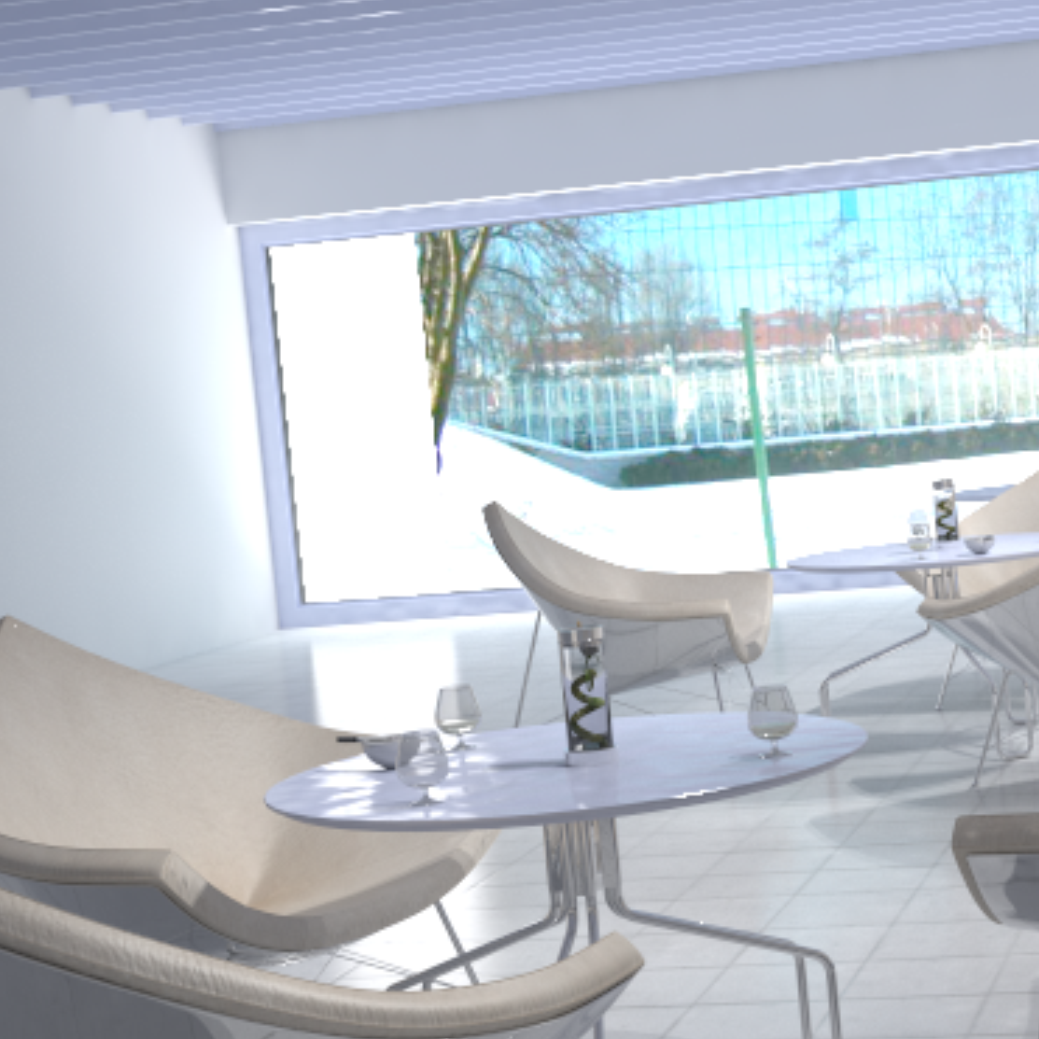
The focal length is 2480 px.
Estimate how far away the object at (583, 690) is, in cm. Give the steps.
Opposite edges: (579, 625), (591, 752)
Real size ≈ 17.4 cm
Size in the image = √((591 - 579)² + (752 - 625)²) = 128 px
Depth = focal length · real size / size in the image = 2480 · 17.4 / 128 = 337.1 cm
